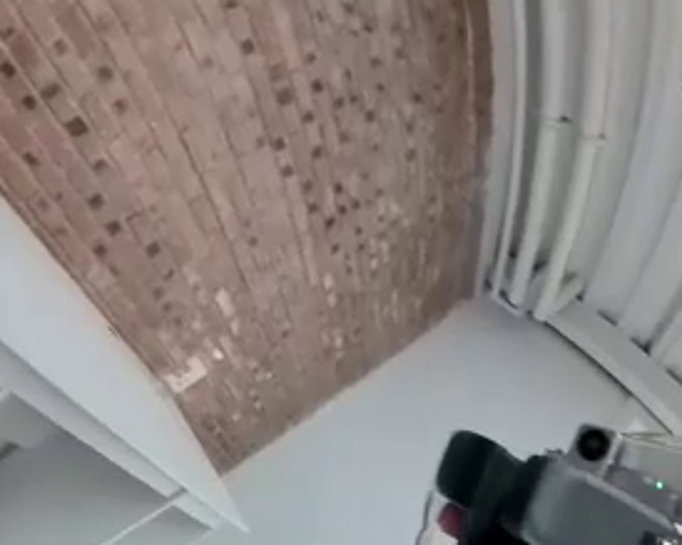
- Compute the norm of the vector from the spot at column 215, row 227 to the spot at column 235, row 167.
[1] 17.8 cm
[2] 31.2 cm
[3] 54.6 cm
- [1]
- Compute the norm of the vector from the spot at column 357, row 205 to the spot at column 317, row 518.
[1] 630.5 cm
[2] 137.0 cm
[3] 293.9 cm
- [2]
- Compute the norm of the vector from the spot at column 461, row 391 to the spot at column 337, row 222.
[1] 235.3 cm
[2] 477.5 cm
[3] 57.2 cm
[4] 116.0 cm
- [4]
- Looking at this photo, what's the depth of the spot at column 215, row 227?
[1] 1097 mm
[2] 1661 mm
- [1]
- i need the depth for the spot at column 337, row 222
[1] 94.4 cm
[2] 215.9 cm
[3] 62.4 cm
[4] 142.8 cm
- [4]
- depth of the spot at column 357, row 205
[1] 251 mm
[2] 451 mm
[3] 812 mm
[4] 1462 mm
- [4]
